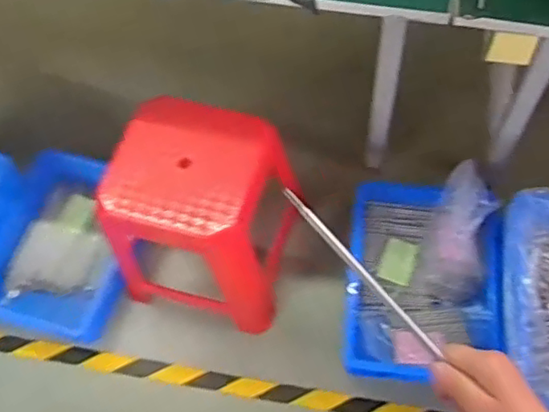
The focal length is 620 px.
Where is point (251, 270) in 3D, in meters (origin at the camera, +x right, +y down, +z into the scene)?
(-0.040, 0.119, 1.170)

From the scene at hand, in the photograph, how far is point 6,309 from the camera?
4.584 feet

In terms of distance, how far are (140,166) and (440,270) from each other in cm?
61.3

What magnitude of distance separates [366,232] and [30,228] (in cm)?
75.8

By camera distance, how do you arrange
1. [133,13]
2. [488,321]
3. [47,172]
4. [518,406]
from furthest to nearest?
[133,13]
[47,172]
[488,321]
[518,406]

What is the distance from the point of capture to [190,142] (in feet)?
3.727

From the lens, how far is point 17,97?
2133 millimetres

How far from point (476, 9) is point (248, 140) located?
0.456 meters

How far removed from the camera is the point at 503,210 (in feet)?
3.767

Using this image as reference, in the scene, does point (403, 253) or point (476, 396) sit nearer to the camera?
point (476, 396)

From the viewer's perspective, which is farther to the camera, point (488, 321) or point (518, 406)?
point (488, 321)

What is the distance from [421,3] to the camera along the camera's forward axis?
3.151 feet

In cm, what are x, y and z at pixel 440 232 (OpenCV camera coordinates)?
(33.0, 5.1, 121.7)

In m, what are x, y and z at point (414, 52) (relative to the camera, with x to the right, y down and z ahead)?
(0.342, -0.374, 1.480)

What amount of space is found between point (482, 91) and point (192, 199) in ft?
2.391

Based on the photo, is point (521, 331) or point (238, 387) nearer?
point (521, 331)

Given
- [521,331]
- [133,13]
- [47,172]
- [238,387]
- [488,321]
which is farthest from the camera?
[133,13]

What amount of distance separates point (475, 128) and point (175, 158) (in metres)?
0.749

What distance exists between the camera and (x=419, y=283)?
1254 mm

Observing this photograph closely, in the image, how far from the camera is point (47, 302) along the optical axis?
1.417 m

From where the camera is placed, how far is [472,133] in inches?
58.21

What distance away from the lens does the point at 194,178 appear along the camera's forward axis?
1112 millimetres

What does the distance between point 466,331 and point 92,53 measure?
154.2 centimetres
